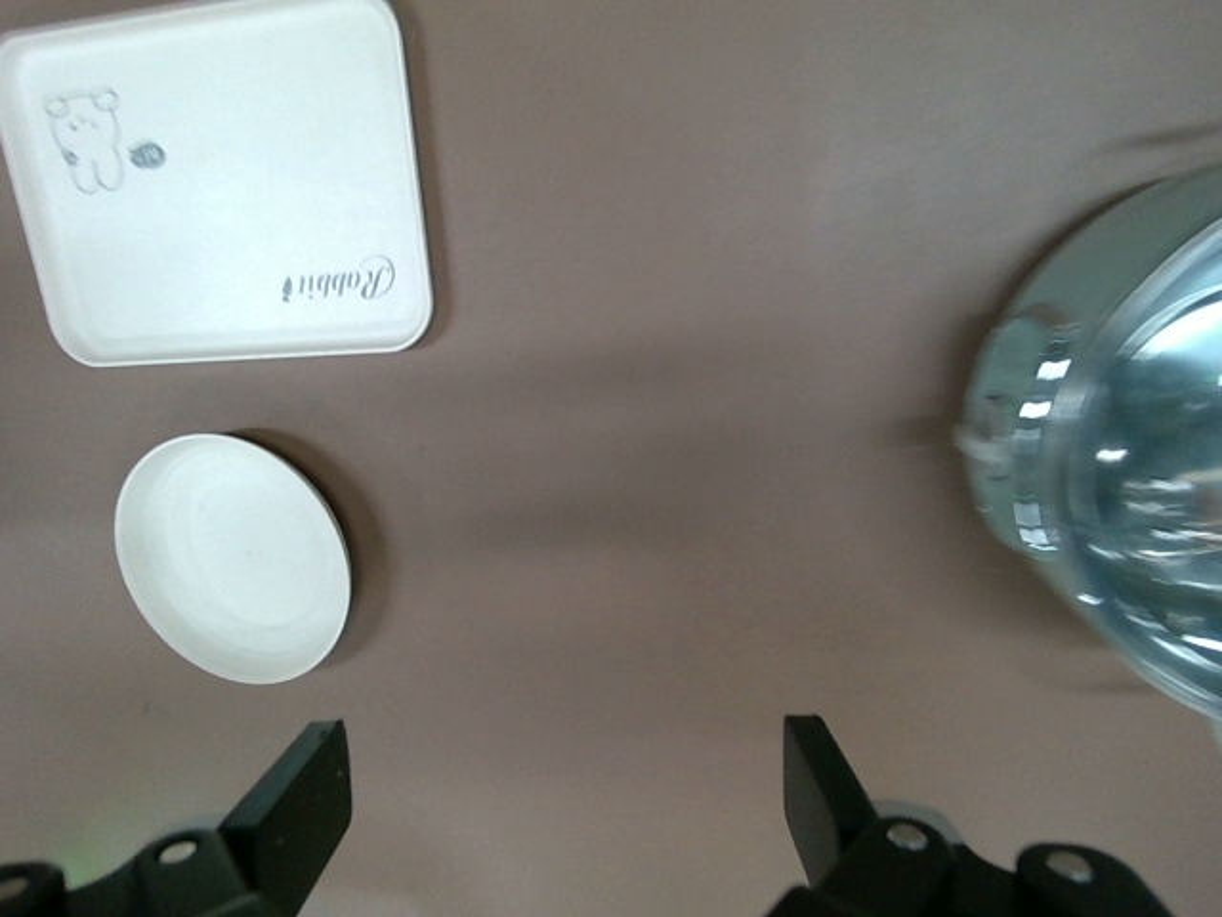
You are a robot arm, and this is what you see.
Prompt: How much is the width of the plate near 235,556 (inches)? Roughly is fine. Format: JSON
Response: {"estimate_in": 8}

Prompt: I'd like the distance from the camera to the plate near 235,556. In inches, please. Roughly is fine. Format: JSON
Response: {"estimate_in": 23}

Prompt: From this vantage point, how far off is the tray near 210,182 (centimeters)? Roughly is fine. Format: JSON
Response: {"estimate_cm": 49}

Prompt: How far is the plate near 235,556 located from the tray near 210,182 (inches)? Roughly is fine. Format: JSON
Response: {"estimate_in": 11}

